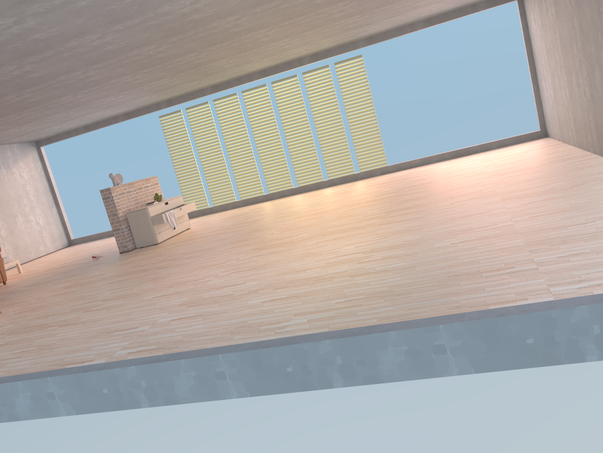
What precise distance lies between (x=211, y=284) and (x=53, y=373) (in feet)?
6.10

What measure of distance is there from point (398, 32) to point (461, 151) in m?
2.39

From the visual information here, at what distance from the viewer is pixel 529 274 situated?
2.89 meters

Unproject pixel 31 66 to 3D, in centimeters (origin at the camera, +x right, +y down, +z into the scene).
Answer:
(-285, -168, 552)

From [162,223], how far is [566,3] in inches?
252

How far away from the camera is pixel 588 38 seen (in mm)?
5413

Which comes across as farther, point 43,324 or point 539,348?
point 43,324

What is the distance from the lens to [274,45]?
787 cm

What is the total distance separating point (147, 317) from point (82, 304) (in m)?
1.51

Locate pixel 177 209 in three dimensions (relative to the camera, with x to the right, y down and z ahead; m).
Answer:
(-2.05, -0.29, 8.64)

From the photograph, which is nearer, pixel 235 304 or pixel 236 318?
pixel 236 318

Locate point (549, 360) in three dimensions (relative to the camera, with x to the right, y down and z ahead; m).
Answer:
(1.00, 0.54, 2.11)

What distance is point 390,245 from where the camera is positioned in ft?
14.2

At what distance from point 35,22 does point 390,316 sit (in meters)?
3.67

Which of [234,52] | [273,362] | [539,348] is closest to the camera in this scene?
[539,348]

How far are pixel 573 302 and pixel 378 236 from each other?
276cm

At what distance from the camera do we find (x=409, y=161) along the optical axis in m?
9.69

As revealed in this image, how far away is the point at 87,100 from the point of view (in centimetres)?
834

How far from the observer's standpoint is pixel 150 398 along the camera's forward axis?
269 centimetres

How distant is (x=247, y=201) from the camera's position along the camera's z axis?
1073cm

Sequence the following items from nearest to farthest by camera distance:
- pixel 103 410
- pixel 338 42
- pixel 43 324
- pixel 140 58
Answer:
1. pixel 103 410
2. pixel 43 324
3. pixel 140 58
4. pixel 338 42

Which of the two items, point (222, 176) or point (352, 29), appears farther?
point (222, 176)

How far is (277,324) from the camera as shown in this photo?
316cm
